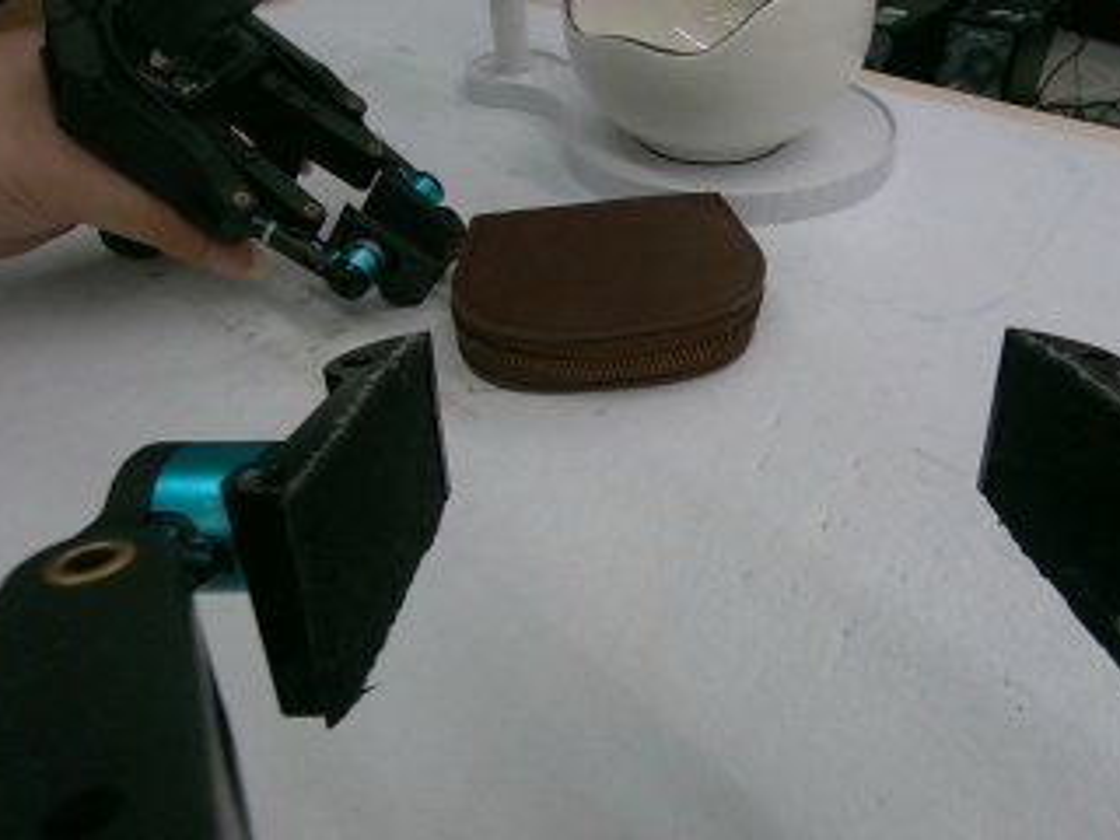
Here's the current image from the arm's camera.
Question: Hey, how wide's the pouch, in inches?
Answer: 4.0 inches

